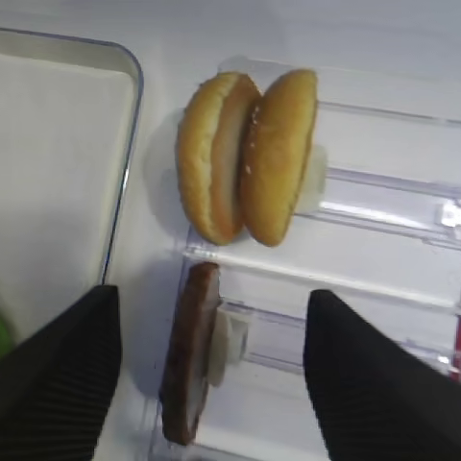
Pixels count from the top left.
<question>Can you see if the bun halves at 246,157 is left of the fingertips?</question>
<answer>no</answer>
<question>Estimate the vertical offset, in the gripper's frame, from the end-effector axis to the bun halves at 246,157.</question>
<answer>up: 0.9 centimeters</answer>
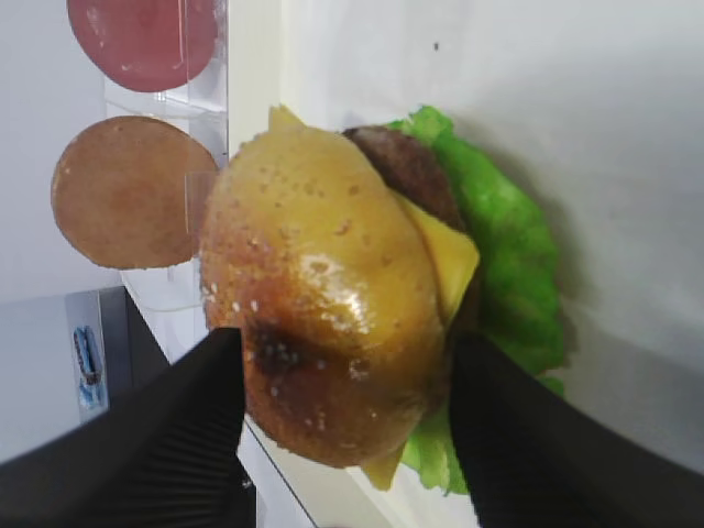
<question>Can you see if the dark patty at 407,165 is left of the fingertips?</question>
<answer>no</answer>
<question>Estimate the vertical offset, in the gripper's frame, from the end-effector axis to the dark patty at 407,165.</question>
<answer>up: 3.8 centimeters</answer>
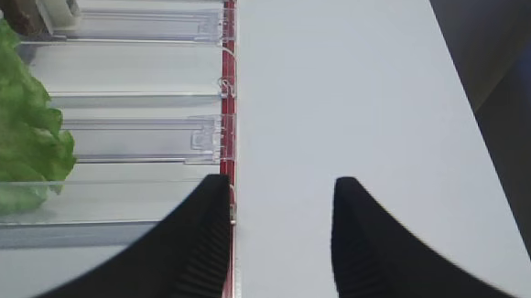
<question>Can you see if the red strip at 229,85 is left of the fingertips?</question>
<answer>yes</answer>
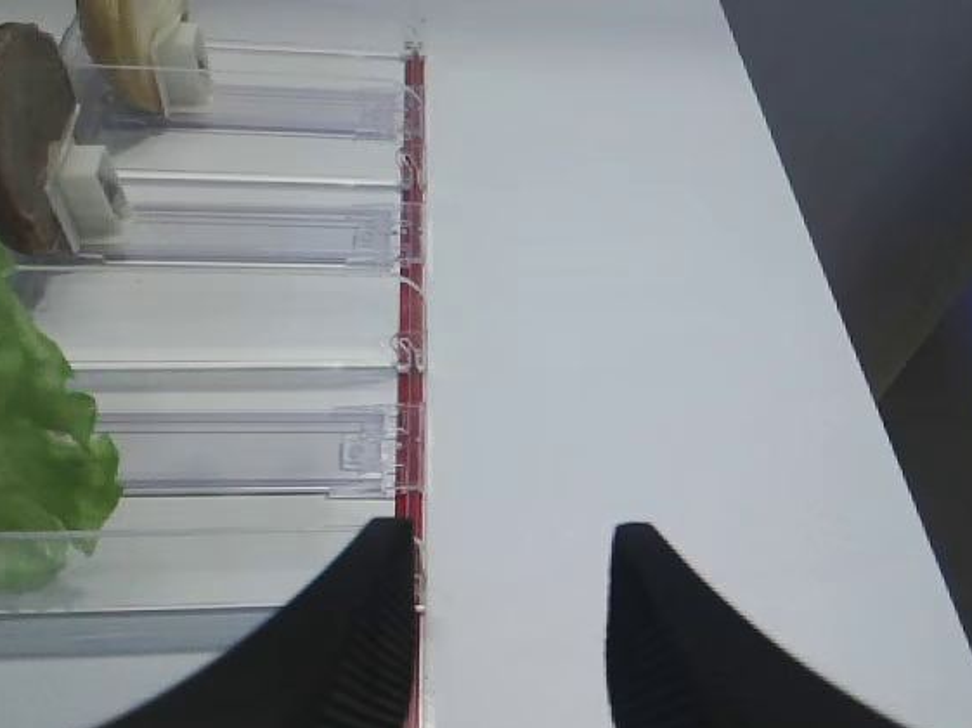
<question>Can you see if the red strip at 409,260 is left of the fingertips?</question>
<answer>yes</answer>
